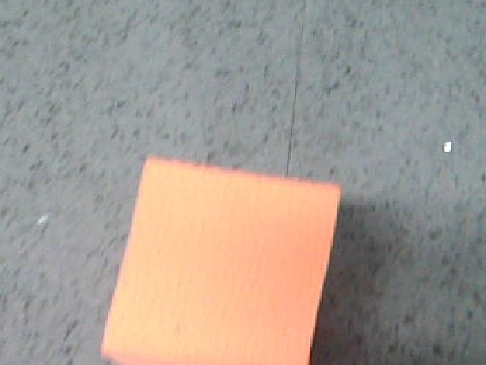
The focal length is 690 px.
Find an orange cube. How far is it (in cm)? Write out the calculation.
Location: (214, 310)
Edges: (123, 261), (319, 298)
Apparent size = √((319 − 123)² + (298 − 261)²) = 199 px
True size ≈ 5.8 cm
Depth = focal length × true size / apparent size = 690 × 5.8 / 199 = 20.1 cm
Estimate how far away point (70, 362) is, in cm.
26.1
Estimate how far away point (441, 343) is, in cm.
25.0
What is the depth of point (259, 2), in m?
0.30
